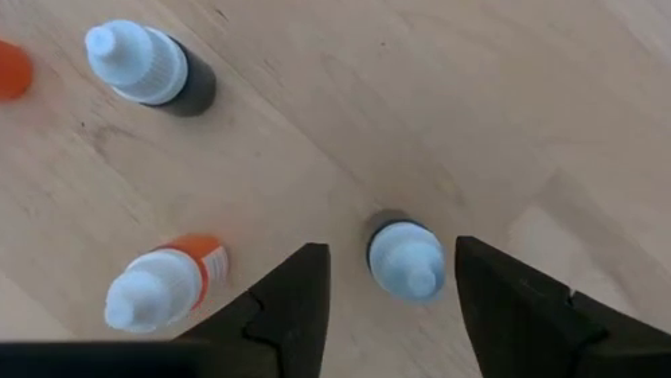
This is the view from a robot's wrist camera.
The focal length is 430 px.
**If a laser dot intended for the orange bottle seen at (162, 287) fell on the whitish cap seen at (405, 261), would the dot be off to the left or right of where it should be? Format: JSON**
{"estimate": "right"}

**Which side edge of the image does the whitish cap seen at (405, 261) fail to be nearer to than the orange bottle seen at (162, 287), left or right? Format: JSON**
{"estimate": "left"}

